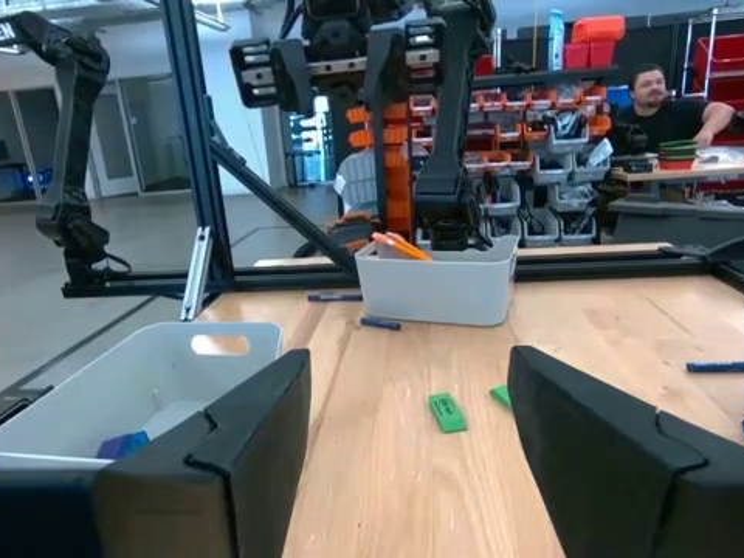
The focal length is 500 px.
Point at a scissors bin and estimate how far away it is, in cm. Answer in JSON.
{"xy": [453, 289], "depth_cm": 58.7}
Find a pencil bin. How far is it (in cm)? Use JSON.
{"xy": [160, 377], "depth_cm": 46.7}
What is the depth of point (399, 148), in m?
2.618
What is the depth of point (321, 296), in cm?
72.7
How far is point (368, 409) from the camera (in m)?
0.444
